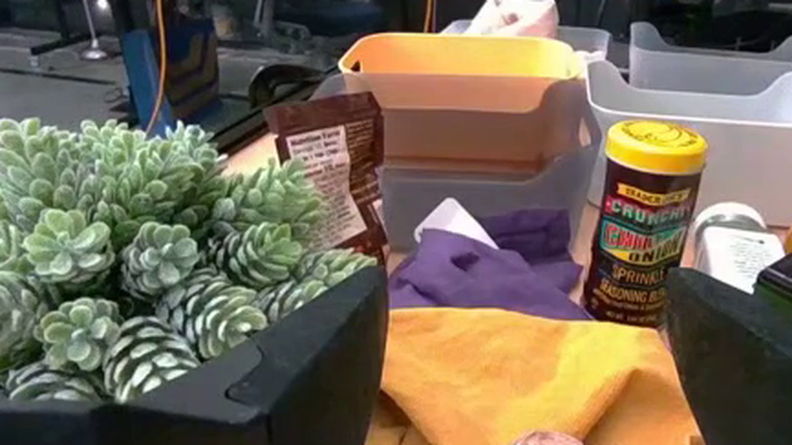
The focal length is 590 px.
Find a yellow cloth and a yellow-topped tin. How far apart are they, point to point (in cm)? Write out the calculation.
Yellow cloth: pixel (494, 372), depth: about 24.6 cm
Yellow-topped tin: pixel (653, 147), depth: about 28.6 cm
Offset in the image plane: about 12.5 cm
Depth offset = 28.6 - 24.6 = 4.0 cm
Straight-line distance = sqrt(offset in the image plane^2 + depth offset^2) = sqrt(12.5^2 + 4.0^2) = 13.1 cm
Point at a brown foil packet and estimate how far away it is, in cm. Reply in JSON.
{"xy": [328, 130], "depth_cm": 26.4}
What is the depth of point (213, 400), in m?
0.060
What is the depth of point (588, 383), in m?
0.235
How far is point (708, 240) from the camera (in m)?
0.340
